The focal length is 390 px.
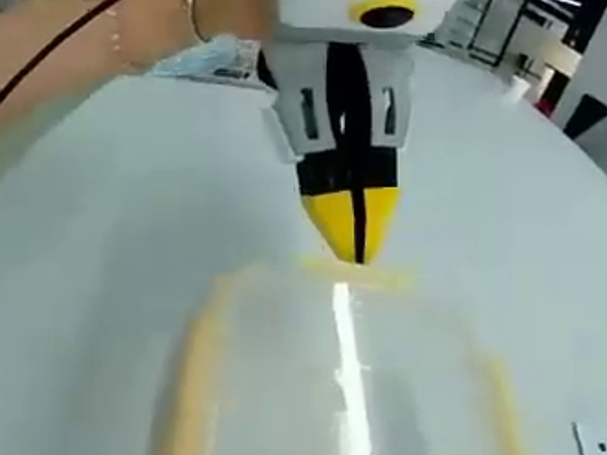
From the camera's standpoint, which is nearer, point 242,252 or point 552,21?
point 242,252

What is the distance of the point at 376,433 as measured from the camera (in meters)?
0.20

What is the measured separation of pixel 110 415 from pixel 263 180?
0.27 metres

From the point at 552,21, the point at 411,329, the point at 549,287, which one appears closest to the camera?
the point at 411,329

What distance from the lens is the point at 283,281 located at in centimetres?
28.5

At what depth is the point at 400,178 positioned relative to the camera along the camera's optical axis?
0.45 m

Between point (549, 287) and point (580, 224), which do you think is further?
point (580, 224)

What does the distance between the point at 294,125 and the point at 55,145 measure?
0.36 metres

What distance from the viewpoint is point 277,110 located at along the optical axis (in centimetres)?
18.8

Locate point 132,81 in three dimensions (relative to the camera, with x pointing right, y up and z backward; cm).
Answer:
(-28.7, 25.8, -58.0)

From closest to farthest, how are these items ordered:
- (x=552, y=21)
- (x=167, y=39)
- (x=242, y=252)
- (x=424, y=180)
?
(x=167, y=39)
(x=242, y=252)
(x=424, y=180)
(x=552, y=21)

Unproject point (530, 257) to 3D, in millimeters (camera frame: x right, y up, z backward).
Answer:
(260, -25, -391)

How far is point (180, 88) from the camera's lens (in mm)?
568

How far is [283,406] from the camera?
207 mm

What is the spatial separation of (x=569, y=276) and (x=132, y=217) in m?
0.47

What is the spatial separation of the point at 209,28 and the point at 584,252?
526mm

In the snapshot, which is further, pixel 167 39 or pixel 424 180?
pixel 424 180

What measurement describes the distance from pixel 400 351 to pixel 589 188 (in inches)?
29.37

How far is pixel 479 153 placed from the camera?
0.61 metres

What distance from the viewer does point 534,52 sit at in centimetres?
508.6

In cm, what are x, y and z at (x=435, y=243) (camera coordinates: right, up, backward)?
(12.9, -1.3, -36.6)

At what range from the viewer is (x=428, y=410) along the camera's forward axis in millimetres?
219

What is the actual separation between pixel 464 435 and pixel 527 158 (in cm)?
64.7
